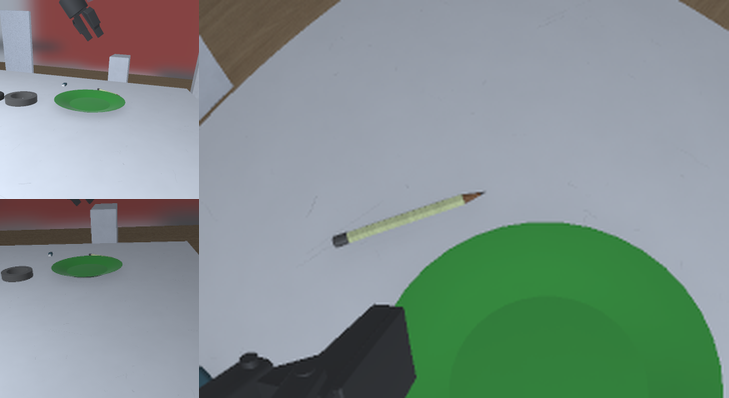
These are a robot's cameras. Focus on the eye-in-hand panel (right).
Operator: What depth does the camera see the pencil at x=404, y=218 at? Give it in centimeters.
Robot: 38.6 centimeters.
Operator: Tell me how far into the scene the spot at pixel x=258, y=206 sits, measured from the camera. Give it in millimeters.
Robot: 415 millimeters.
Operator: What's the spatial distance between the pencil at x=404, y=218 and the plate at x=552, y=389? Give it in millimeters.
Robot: 183 millimeters.
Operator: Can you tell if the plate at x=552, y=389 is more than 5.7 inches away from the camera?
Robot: Yes.
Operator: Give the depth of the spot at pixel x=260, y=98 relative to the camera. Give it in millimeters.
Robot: 469 millimeters.
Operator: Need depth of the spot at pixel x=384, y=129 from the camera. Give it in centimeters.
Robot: 43.5 centimeters.
